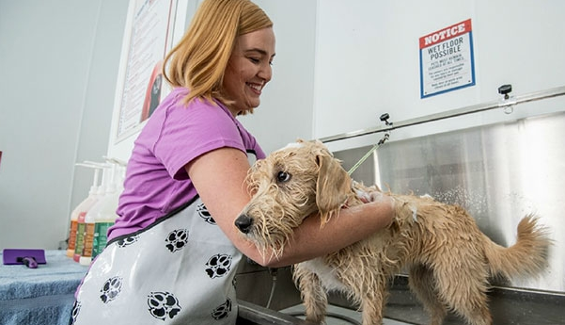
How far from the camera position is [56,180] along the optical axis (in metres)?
2.34

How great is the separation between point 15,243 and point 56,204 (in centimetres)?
34

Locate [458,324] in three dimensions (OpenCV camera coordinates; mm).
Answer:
(578, 531, 1004)

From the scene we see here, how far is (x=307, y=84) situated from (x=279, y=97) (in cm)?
28

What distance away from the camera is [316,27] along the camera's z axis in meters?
1.88

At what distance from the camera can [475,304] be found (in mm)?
853

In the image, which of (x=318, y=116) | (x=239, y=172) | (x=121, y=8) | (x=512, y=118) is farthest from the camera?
(x=121, y=8)

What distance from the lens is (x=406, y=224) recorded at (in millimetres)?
820

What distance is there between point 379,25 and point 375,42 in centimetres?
9

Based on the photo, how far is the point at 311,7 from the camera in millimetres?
1866

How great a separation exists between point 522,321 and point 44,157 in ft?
9.51

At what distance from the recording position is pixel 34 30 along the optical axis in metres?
2.30

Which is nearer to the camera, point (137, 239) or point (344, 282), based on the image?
point (137, 239)

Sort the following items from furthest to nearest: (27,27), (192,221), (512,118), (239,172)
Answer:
(27,27) > (512,118) > (192,221) > (239,172)

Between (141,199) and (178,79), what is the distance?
0.29 meters

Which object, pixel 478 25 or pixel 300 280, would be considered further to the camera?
pixel 478 25

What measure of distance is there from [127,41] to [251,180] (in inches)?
80.6

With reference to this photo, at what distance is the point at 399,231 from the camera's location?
2.56 ft

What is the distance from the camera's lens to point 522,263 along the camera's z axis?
90 cm

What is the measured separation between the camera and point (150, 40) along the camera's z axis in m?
1.66

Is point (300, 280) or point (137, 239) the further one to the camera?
point (300, 280)

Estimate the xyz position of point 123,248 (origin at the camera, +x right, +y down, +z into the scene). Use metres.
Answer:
(-0.29, 0.16, 0.56)

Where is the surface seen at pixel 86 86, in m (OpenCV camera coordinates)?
(-1.64, -0.64, 2.55)
